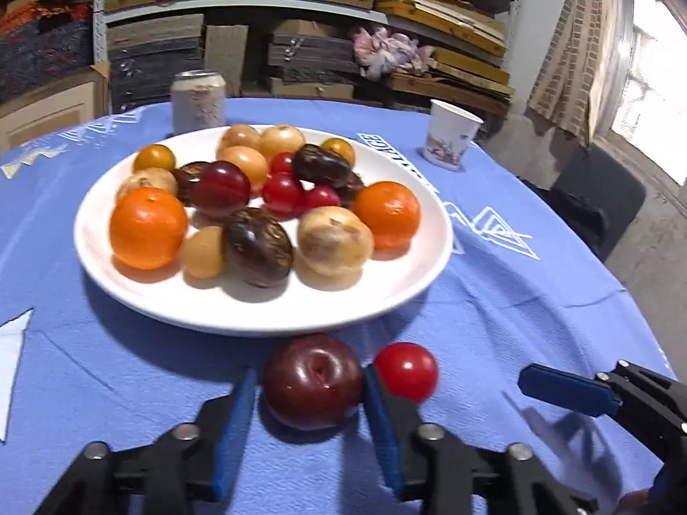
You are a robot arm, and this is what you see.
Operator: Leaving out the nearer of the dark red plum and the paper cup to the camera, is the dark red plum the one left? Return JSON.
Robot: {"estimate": "no"}
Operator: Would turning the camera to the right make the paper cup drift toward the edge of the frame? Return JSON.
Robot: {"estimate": "no"}
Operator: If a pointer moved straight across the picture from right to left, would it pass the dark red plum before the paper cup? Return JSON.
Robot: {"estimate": "no"}
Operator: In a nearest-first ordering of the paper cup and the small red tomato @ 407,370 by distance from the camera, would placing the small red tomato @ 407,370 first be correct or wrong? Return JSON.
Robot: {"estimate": "correct"}
